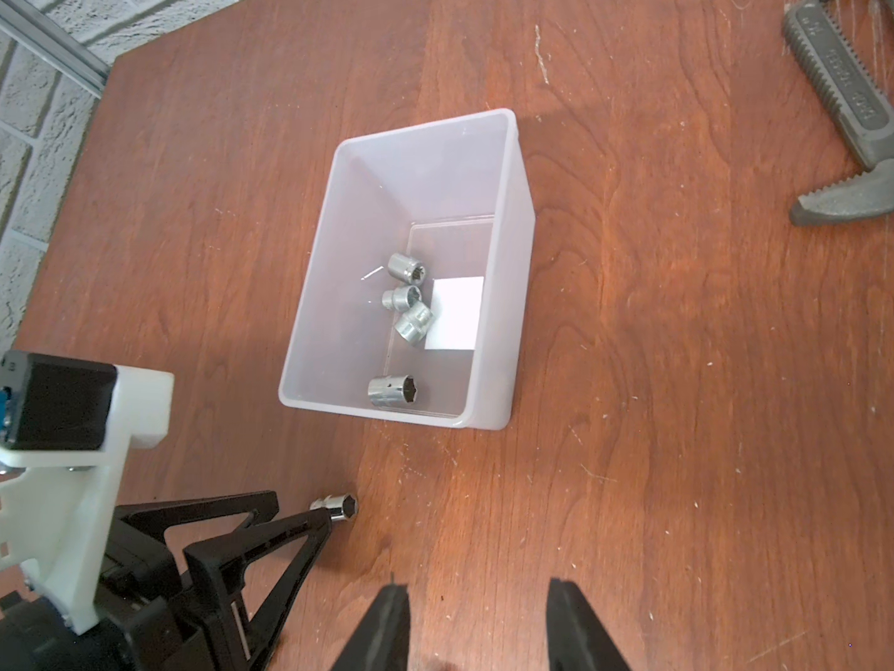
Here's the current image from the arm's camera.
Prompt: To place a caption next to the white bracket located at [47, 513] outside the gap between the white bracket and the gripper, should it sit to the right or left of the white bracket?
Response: left

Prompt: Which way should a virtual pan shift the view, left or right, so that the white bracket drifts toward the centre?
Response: left

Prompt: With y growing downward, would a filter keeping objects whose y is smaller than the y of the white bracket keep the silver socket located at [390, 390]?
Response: yes

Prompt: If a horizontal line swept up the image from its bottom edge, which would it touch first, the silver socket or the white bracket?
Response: the white bracket

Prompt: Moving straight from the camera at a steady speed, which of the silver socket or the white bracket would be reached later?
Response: the silver socket

